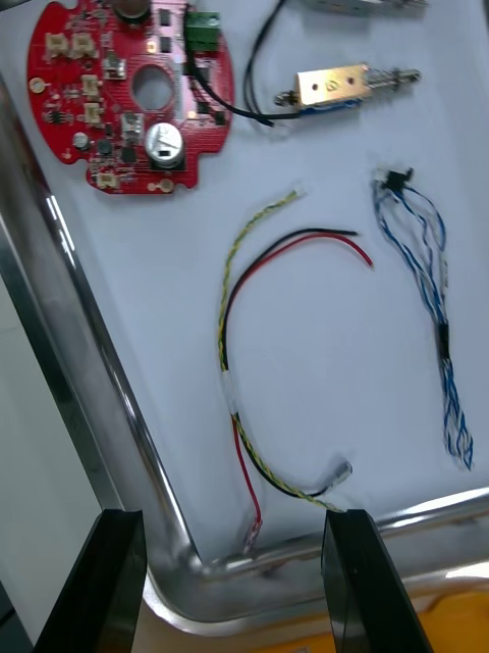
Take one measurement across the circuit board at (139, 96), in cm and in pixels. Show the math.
Physical size ≈ 7.8 cm
Edges: (30, 96), (207, 96)
Apparent size = 207 − 30 = 177 px
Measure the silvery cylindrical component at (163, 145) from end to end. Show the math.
Physical size ≈ 1.6 cm
Edges: (145, 145), (183, 145)
Apparent size = 183 − 145 = 38 px
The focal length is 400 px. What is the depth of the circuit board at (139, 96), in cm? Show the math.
Depth = focal length × physical size / apparent size = 400 × 7.8 / 177 = 17.6 cm
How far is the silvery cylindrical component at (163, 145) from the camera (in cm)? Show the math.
Depth = focal length × physical size / apparent size = 400 × 1.6 / 38 = 16.8 cm
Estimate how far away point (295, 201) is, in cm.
19.0
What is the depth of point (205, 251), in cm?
19.7
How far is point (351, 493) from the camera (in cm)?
21.6
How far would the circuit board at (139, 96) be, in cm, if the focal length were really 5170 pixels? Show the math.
Depth = focal length × physical size / apparent size = 5170 × 7.8 / 177 = 227.8 cm
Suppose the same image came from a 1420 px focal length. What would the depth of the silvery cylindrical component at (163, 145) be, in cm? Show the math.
Depth = focal length × physical size / apparent size = 1420 × 1.6 / 38 = 59.8 cm
